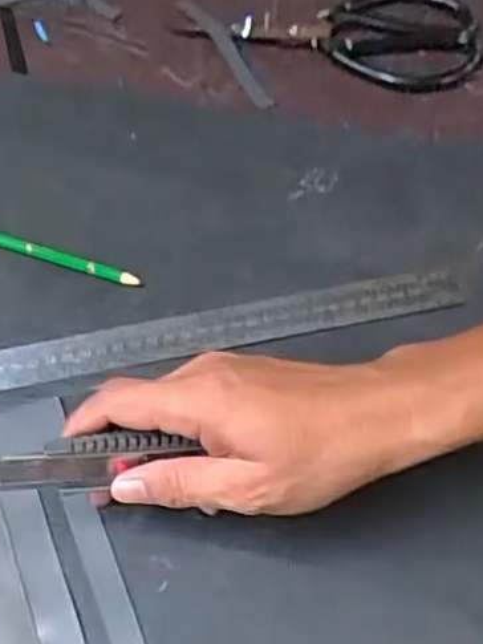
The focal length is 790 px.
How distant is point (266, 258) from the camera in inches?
19.81

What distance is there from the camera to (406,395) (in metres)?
0.344

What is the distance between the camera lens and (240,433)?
33.4 centimetres

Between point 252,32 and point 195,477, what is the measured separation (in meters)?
0.393

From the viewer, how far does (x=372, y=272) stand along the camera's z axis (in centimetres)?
49.9

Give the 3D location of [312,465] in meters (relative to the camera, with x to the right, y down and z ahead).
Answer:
(0.030, 0.061, 0.337)

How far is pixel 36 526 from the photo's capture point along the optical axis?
0.386 m

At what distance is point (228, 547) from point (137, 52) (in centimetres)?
39.8

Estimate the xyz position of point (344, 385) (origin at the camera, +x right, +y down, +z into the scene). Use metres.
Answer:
(0.044, 0.028, 0.351)

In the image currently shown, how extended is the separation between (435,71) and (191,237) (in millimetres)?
235

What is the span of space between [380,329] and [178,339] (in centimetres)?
11.7

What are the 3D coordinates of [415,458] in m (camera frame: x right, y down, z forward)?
(0.075, 0.060, 0.348)

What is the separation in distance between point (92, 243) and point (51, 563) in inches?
8.09

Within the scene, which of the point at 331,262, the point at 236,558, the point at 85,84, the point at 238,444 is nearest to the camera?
the point at 238,444

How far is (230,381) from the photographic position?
0.344 m

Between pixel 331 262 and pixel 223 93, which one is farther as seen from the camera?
pixel 223 93

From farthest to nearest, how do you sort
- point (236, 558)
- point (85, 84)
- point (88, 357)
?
1. point (85, 84)
2. point (88, 357)
3. point (236, 558)

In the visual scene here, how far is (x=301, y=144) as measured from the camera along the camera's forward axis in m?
0.566

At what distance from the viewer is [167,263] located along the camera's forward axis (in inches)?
19.51

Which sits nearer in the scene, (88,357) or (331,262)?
(88,357)

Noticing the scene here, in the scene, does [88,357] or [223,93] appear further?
[223,93]

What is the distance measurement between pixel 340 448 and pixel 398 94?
1.134 feet

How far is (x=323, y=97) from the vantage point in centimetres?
60.2
